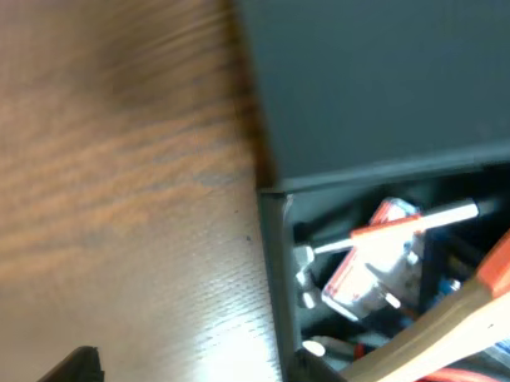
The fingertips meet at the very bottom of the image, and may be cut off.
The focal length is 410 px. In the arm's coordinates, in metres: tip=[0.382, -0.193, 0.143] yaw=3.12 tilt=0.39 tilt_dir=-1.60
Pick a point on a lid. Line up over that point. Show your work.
Lid: at (411, 85)
Going straight down, the gripper lands at: (194, 266)
Offset right in the image ≈ 0.082 m
Offset up in the image ≈ 0.085 m
Image right, in the arm's axes = (cos(yaw), sin(yaw)) = (cos(3.12), sin(3.12)) = (-1.000, 0.022)
Image up, in the arm's axes = (-sin(yaw), cos(yaw)) = (-0.022, -1.000)
Move = offset right × image right + offset up × image up = 0.082 × (-1.000, 0.022) + 0.085 × (-0.022, -1.000) = (-0.084, -0.083) m
Goal = tip + move = (0.382, -0.193) + (-0.084, -0.083) = (0.298, -0.276) m
Length of the move = √((-0.084)² + (-0.083)²) = 0.118 m
Lined up before moving (within 0.02 m)? 0.118 ≥ 0.02, so no
